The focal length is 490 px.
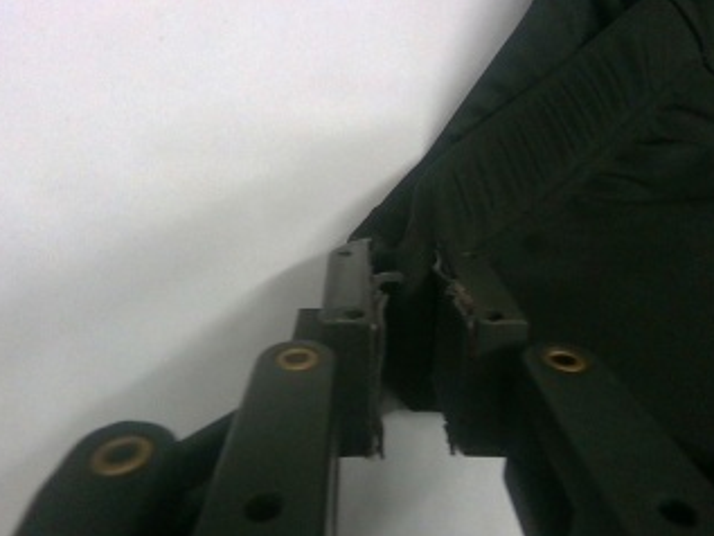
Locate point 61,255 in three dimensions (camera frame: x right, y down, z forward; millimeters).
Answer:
(-69, -3, 113)

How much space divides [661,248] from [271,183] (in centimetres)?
13.3

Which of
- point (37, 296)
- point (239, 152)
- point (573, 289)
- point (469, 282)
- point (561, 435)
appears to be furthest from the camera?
point (573, 289)

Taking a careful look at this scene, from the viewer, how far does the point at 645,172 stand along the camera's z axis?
170mm

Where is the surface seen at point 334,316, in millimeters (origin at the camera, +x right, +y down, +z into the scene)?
(-4, 8, 79)

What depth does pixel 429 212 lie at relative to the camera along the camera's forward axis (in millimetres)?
139

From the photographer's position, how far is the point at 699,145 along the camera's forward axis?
176mm

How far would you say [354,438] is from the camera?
0.264 feet

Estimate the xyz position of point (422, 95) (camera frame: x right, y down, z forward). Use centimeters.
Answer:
(2.0, -5.3, 15.0)

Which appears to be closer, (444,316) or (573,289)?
(444,316)

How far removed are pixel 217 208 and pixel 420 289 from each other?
57mm

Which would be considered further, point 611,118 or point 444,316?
point 611,118

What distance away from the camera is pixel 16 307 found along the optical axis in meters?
0.108

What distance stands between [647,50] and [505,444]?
0.160 meters

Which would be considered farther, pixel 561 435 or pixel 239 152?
pixel 239 152

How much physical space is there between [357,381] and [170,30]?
118 mm

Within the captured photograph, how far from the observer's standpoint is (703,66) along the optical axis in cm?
17.9

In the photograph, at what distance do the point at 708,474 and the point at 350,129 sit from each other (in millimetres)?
114

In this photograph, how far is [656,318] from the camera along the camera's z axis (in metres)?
0.167

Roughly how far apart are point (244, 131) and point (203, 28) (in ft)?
0.118

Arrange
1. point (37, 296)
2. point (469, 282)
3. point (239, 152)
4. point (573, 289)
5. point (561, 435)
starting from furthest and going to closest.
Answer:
1. point (573, 289)
2. point (239, 152)
3. point (37, 296)
4. point (469, 282)
5. point (561, 435)

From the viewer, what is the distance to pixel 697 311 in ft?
0.564

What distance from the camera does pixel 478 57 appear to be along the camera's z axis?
0.155 meters
